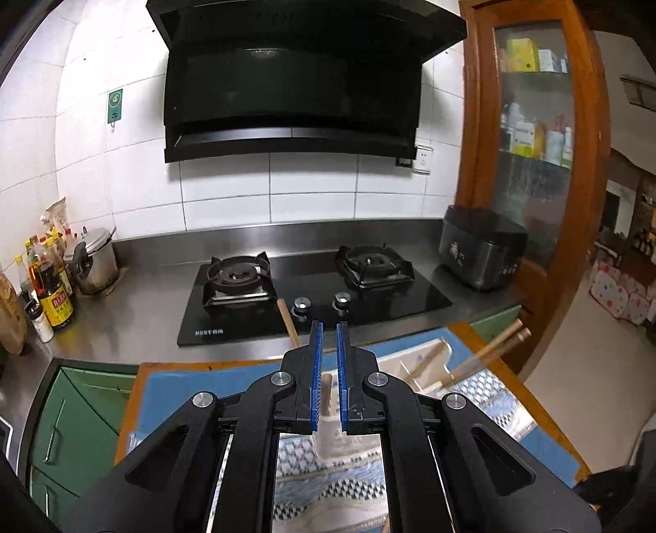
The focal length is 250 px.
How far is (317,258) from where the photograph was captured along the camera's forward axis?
93.0 centimetres

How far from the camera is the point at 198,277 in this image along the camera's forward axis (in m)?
0.755

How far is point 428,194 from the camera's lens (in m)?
1.043

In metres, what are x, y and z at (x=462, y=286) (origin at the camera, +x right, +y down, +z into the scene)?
(0.451, 0.074, 0.780)

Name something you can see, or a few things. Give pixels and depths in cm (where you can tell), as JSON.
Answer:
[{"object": "wooden stick", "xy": [326, 394]}, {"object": "gas hob", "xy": [312, 287], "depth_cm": 75.0}]

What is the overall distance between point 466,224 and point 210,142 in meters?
0.867

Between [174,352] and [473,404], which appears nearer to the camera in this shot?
[473,404]

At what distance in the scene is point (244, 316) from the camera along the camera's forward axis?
0.604 metres

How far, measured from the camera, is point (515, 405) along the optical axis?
322mm

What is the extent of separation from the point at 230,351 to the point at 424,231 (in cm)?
94.6

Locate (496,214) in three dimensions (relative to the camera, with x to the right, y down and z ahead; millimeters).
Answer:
(662, -202, 841)

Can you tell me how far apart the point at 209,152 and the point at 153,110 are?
30.7 centimetres

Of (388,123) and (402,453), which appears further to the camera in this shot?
(388,123)

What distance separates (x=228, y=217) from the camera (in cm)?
85.9

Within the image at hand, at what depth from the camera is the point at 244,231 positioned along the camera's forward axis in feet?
2.862

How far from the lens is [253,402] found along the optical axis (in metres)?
0.066

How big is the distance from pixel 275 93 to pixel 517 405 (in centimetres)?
99.9

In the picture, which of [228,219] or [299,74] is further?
[228,219]
